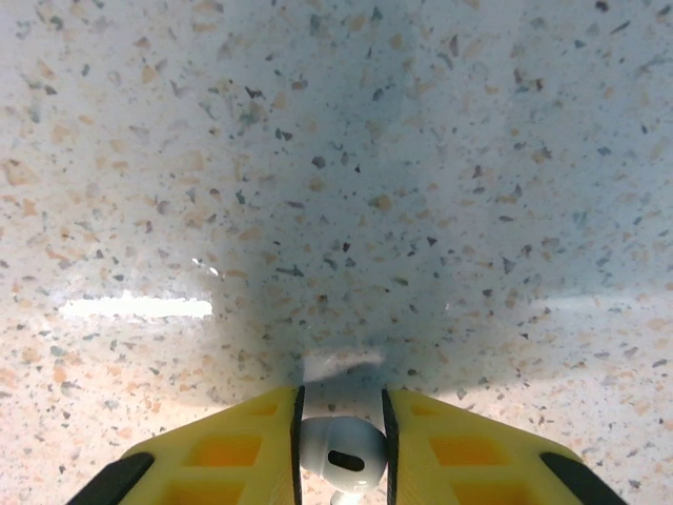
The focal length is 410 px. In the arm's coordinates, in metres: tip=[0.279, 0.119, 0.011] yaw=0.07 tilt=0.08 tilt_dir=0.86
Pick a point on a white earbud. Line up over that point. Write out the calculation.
White earbud: at (339, 462)
Where the gripper would land: (344, 409)
Offset right in the image ≈ -0.002 m
Offset up in the image ≈ -0.002 m
Image right, in the arm's axes = (cos(yaw), sin(yaw)) = (cos(0.07), sin(0.07)) = (0.998, 0.070)
Image up, in the arm's axes = (-sin(yaw), cos(yaw)) = (-0.070, 0.998)
Move = offset right × image right + offset up × image up = -0.002 × (0.998, 0.070) + (-0.002) × (-0.070, 0.998) = (-0.002, -0.002) m
Target = tip + move = (0.279, 0.119) + (-0.002, -0.002) = (0.277, 0.117) m
Distance to move = √((-0.002)² + (-0.002)²) = 0.003 m
Lined up before the move (within 0.02 m)? 0.003 < 0.02, so yes
